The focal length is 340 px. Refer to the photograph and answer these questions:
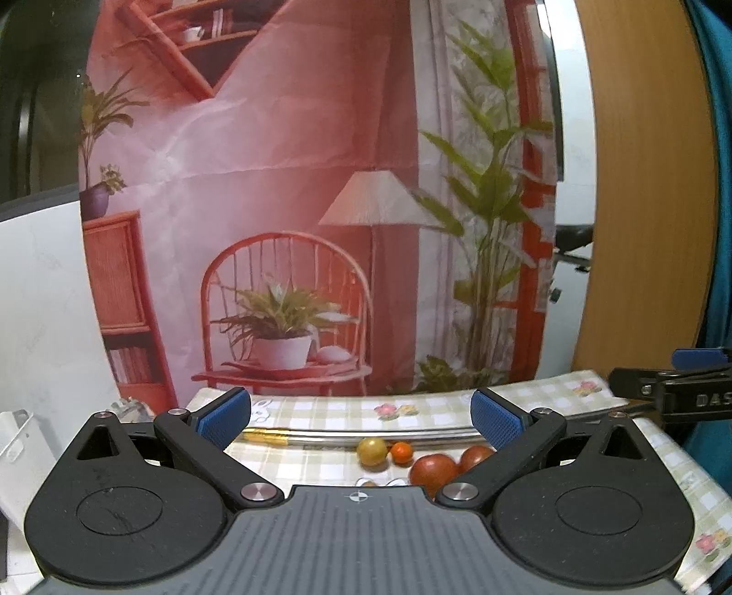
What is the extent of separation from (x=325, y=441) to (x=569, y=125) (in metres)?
1.393

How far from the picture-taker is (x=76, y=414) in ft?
3.119

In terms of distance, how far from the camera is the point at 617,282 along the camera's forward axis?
616mm

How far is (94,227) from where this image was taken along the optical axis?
2.139ft

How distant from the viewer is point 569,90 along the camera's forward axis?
96.9cm

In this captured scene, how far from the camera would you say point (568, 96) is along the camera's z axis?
38.68 inches

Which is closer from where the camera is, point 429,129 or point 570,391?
point 570,391

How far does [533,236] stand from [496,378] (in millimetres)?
404

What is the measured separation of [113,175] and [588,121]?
5.178 feet

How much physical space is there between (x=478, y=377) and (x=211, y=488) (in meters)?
0.927

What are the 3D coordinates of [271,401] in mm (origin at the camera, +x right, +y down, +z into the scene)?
(-180, 187, 671)

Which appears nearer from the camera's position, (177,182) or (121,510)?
(121,510)

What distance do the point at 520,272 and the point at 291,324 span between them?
0.596m

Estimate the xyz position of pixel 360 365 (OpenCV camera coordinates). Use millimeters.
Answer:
(2, 140, 863)

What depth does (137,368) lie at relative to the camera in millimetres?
779

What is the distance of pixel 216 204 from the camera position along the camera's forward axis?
0.692 m

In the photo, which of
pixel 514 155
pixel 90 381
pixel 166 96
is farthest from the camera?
pixel 90 381

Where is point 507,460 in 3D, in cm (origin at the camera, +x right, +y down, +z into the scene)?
(3.4, 3.5, 6.9)

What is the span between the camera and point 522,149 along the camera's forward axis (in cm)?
72.2

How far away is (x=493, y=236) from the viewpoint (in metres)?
0.786

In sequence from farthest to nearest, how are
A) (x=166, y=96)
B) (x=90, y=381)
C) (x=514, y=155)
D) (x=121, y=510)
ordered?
(x=90, y=381)
(x=514, y=155)
(x=166, y=96)
(x=121, y=510)

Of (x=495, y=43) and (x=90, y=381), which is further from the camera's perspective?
(x=90, y=381)

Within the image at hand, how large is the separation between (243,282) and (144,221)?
290mm
